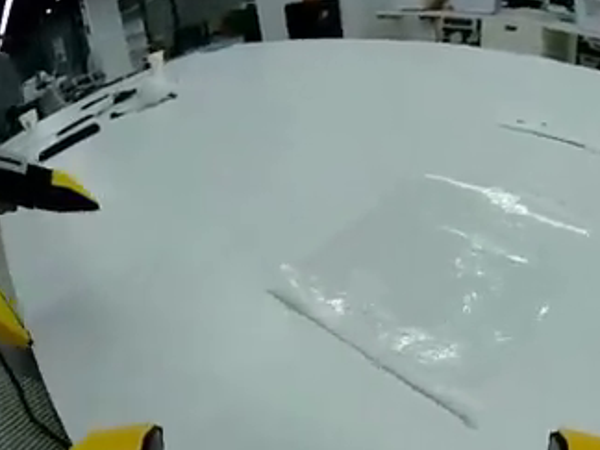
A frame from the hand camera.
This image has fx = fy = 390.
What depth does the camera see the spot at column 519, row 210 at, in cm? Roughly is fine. 31 centimetres.
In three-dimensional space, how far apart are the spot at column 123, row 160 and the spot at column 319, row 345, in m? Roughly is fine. 0.50 metres.
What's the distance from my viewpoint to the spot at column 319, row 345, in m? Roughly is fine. 0.23 metres.
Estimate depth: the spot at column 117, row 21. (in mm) 4857 millimetres.
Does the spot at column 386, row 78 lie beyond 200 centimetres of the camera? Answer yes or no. No.
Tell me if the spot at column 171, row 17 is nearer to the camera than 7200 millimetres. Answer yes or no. Yes.
